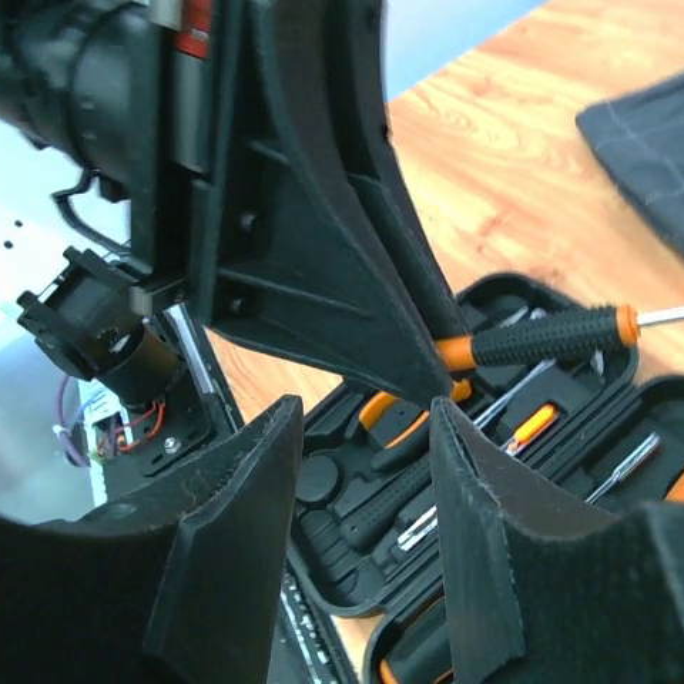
Would carrying the case at x=607, y=413 to the slim screwdriver at x=569, y=334 move it farther from the camera or closer to the camera? closer
left or right: which way must the case at x=607, y=413 be moved to line up with the gripper? left
Quick one: left or right to back the gripper off from the slim screwdriver at x=569, y=334? left
